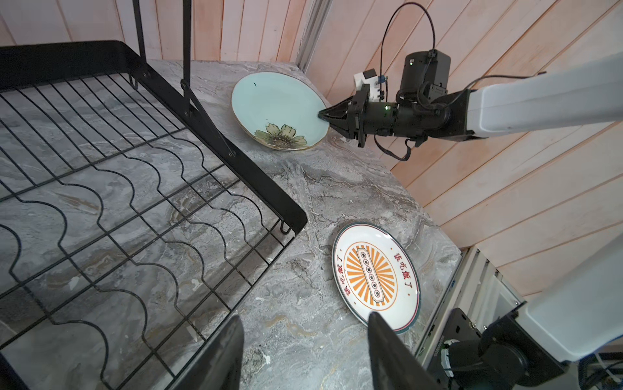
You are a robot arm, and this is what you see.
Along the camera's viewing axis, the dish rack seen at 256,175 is 333 mm out.
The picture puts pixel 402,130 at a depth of 391 mm.
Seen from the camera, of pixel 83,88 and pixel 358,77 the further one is pixel 358,77.
